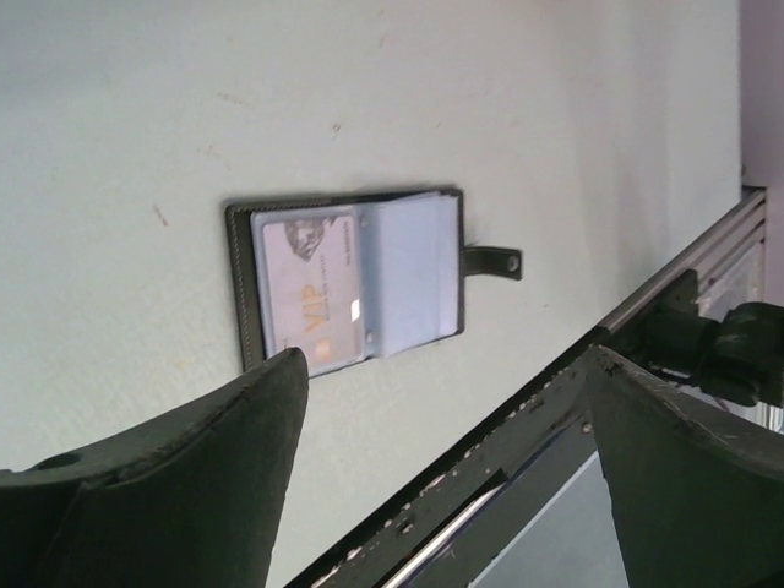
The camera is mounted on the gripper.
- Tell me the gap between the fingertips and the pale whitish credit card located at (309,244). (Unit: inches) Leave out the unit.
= 6.6
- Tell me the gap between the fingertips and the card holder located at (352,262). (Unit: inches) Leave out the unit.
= 6.8
